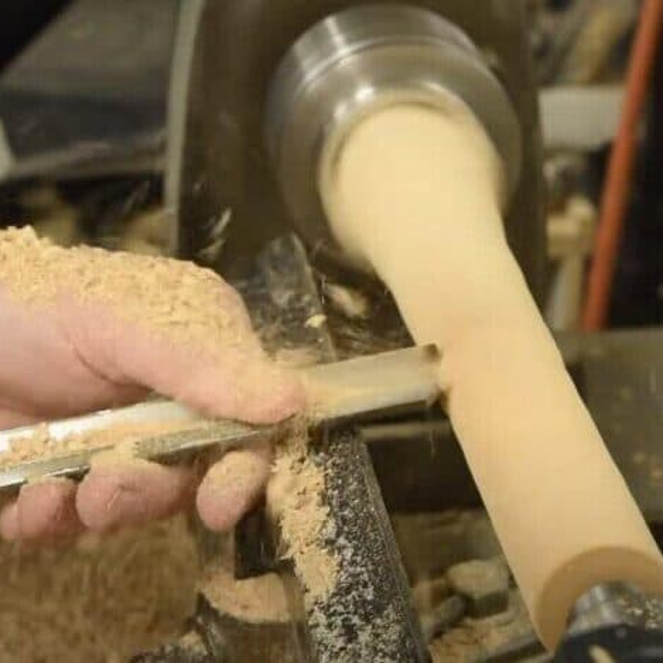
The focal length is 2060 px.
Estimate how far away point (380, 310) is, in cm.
70.5
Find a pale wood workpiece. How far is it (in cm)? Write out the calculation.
Location: (489, 356)
Edge pixels: (378, 113), (598, 583)
Apparent span = √((598 − 378)² + (583 − 113)²) = 519 px
Actual span ≈ 16.2 cm
Distance from the camera = focal length × actual span ÷ apparent span = 2060 × 16.2 ÷ 519 = 64.3 cm
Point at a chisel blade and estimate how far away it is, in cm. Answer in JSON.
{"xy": [160, 446], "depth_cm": 63.8}
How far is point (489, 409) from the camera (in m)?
0.627
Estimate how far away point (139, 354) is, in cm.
67.2
